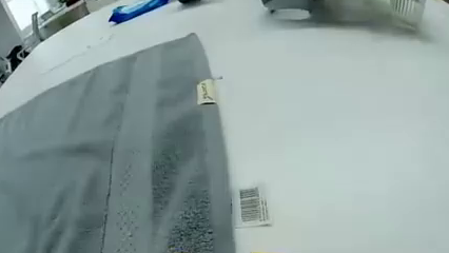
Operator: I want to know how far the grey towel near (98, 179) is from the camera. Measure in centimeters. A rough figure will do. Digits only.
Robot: 18
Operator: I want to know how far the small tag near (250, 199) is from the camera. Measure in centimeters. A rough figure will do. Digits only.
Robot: 15
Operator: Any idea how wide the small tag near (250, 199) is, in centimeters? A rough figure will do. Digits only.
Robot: 2
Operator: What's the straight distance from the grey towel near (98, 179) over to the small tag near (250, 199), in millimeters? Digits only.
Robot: 134
